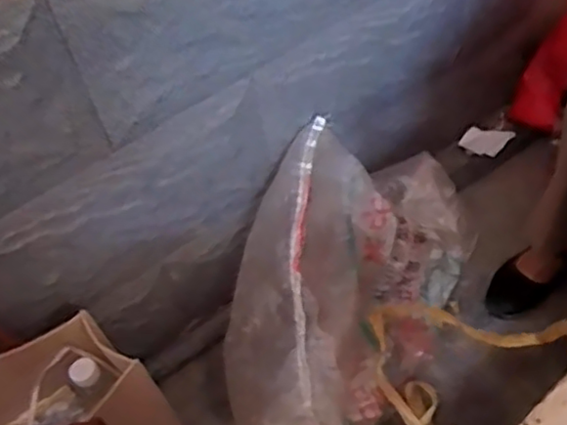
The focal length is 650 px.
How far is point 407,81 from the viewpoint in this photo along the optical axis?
106.8 centimetres

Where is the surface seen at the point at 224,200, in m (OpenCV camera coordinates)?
(-0.081, -0.013, 0.944)

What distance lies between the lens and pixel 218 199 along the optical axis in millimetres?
934

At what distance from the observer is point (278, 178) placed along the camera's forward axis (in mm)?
950

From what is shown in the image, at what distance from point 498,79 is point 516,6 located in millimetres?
138

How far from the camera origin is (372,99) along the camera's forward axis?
1.04 metres

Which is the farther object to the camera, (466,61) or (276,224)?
(466,61)

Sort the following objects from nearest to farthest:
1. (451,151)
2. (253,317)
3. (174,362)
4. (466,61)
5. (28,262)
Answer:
(28,262) < (253,317) < (174,362) < (466,61) < (451,151)

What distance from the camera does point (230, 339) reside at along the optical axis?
89.7cm

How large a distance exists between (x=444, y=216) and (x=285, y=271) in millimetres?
357

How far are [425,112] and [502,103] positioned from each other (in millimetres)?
248

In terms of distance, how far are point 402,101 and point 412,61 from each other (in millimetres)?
68

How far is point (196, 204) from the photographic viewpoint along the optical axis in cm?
90.7

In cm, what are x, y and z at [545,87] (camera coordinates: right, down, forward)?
(48.8, -22.8, 120.9)

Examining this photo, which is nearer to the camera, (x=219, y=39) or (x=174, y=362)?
(x=219, y=39)

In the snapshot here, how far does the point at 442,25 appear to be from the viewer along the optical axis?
1048 mm

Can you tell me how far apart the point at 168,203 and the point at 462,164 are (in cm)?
61.9

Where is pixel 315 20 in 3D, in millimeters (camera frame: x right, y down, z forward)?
(44, -239, 867)

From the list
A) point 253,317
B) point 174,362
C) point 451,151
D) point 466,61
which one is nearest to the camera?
point 253,317

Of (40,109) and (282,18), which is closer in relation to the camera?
(40,109)

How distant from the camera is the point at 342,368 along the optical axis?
0.84 meters

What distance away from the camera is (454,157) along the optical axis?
1269 millimetres

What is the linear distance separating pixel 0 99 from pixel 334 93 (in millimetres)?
473
